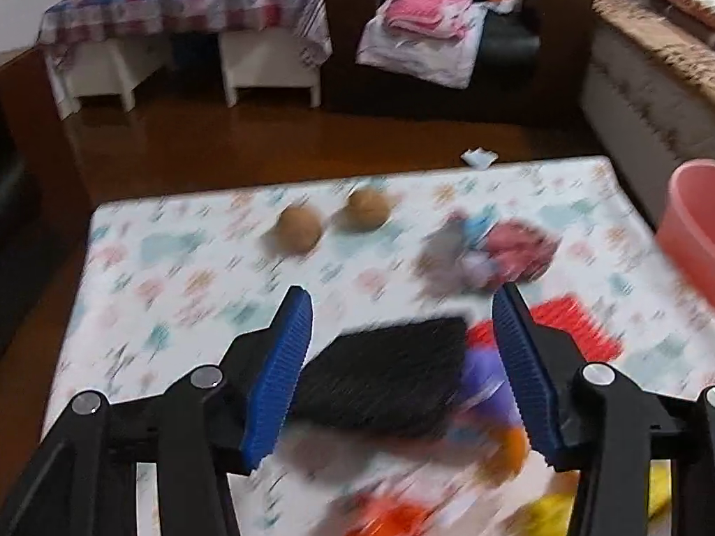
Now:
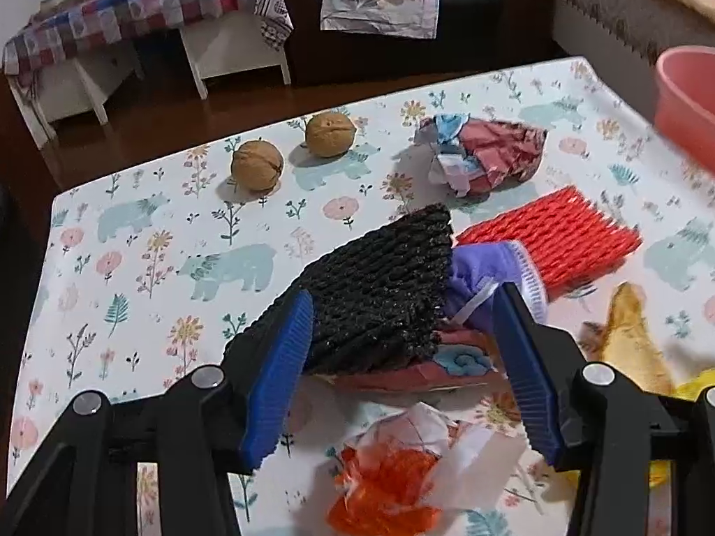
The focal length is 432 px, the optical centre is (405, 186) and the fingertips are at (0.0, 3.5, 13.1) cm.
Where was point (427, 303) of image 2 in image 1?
[440, 386]
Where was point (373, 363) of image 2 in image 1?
[388, 427]
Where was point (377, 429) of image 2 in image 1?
[393, 482]
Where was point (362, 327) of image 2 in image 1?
[381, 395]
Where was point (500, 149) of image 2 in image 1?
[517, 254]
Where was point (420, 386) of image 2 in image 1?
[427, 452]
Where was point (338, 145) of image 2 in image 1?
[374, 221]
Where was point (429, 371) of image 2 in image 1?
[435, 442]
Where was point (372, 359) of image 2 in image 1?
[388, 424]
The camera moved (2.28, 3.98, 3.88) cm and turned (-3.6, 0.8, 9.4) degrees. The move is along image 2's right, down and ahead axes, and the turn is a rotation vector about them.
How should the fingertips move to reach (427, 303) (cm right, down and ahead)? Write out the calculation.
Same point in image 1: (440, 386)
Lens distortion: too large to triangulate
Depth by eye: about 15.2 cm
Right of the camera = (x - centre x) * depth / focal length = (427 - 405) * 15.2 / 432 = 0.8 cm
Down from the camera = (y - centre y) * depth / focal length = (303 - 186) * 15.2 / 432 = 4.1 cm
From the fingertips = (right, down, depth) - fingertips = (0.8, 4.1, 15.2) - (0.0, 3.5, 13.1) = (0.8, 0.6, 2.1) cm
Between the fingers? no
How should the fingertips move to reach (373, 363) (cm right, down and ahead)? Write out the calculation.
Same point in image 1: (388, 427)
Lens distortion: too large to triangulate
Depth by eye: about 14.4 cm
Right of the camera: about -1.2 cm
Down from the camera: about 6.3 cm
From the fingertips = (right, down, depth) - fingertips = (-1.2, 6.3, 14.4) - (0.0, 3.5, 13.1) = (-1.2, 2.8, 1.3) cm
Between the fingers? no
